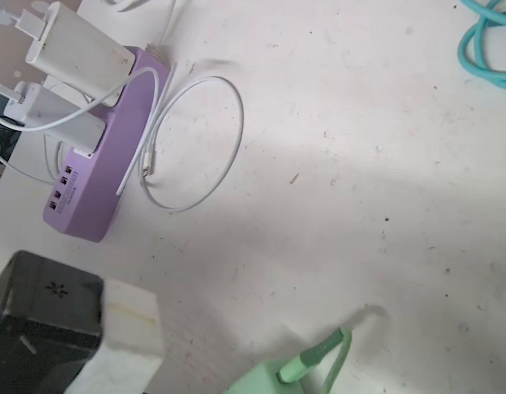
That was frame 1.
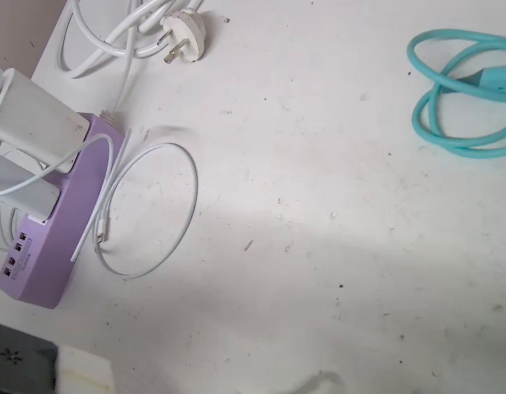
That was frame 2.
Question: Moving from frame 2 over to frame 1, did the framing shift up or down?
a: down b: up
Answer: a

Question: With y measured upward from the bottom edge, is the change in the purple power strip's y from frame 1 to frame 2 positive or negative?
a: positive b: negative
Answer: b

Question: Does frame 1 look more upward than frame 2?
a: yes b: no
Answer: b

